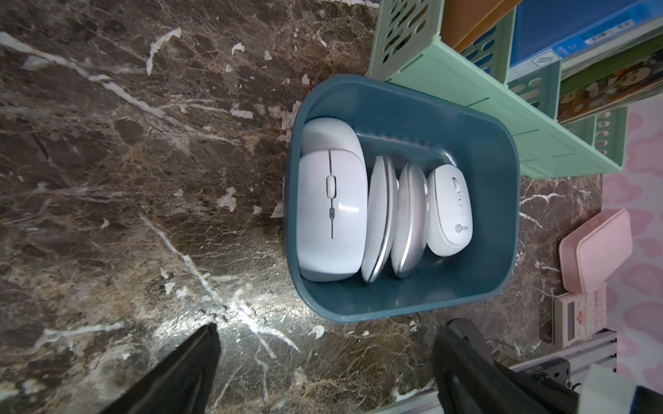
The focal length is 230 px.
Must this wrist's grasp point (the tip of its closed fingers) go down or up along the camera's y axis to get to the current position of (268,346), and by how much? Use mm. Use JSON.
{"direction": "down", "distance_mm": 66}

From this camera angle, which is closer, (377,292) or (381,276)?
(377,292)

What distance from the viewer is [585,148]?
0.248 m

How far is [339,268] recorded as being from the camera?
19.4 centimetres

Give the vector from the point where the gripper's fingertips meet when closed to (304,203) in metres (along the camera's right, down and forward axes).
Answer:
(-0.015, -0.053, 0.073)

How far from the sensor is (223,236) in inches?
7.54

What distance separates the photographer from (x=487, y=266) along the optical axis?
0.831ft

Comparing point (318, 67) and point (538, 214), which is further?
point (538, 214)

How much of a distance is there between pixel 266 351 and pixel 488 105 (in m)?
0.290

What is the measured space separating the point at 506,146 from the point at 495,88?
7.1 cm

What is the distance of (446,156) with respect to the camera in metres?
0.286

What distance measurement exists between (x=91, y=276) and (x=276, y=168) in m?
0.149

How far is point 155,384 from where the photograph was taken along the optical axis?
0.062 metres

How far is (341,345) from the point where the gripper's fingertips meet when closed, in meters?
0.162

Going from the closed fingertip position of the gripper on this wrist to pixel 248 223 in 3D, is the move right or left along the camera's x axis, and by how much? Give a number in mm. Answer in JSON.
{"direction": "left", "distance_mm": 65}

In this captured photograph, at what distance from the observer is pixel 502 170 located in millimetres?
241

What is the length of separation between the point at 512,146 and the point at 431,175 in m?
0.078

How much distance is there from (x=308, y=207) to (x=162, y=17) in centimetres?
17.4

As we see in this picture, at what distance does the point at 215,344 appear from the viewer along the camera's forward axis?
0.091m

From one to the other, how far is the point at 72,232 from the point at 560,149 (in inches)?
17.78

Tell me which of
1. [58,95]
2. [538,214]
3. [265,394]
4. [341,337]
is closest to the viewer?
[58,95]

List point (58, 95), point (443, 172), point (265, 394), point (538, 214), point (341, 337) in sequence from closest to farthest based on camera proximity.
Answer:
point (58, 95) → point (265, 394) → point (341, 337) → point (443, 172) → point (538, 214)

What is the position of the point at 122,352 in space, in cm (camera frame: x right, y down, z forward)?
(-14.5, 9.9, 16.6)

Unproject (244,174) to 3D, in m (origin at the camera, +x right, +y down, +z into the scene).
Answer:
(-0.068, -0.025, 0.198)

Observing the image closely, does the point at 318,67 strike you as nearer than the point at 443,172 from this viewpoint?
Yes

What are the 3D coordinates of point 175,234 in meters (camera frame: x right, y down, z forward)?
(-0.114, 0.020, 0.179)

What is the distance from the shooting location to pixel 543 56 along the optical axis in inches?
7.19
